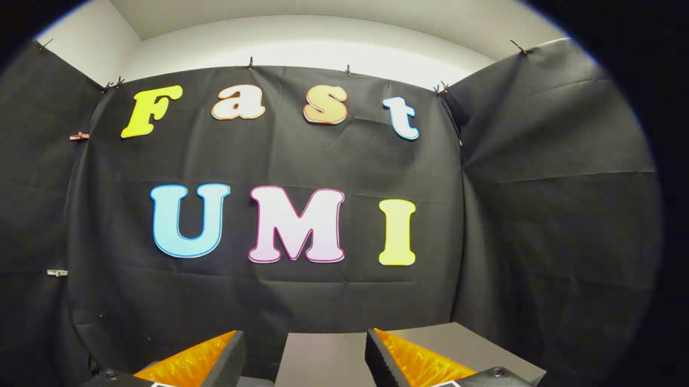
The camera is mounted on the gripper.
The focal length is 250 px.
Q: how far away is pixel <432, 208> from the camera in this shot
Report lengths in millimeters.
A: about 1024 mm
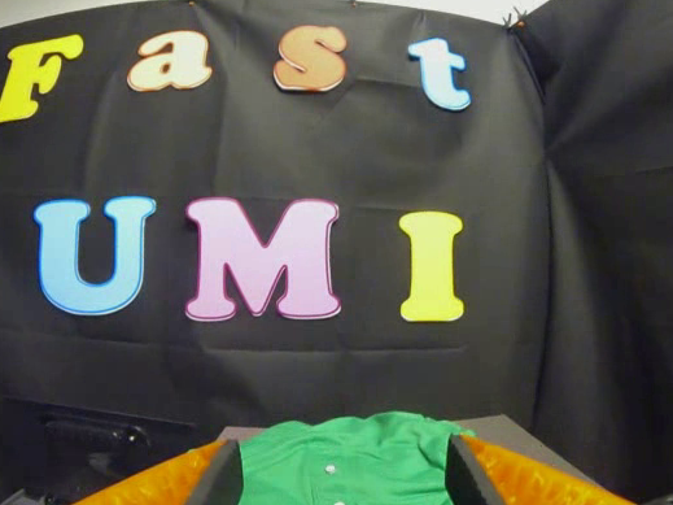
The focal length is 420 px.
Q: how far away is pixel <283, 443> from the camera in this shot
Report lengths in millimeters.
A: about 380 mm
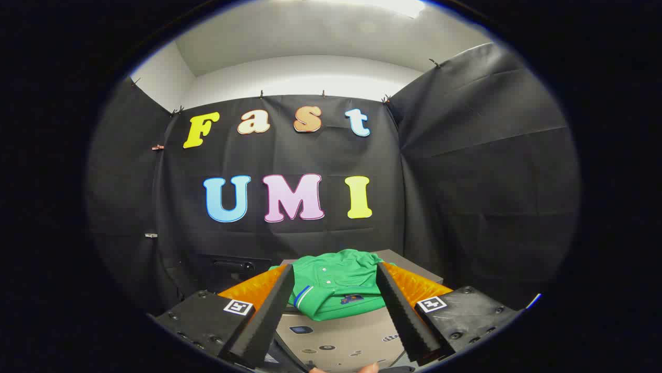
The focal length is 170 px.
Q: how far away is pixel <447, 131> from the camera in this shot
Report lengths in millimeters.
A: about 670 mm
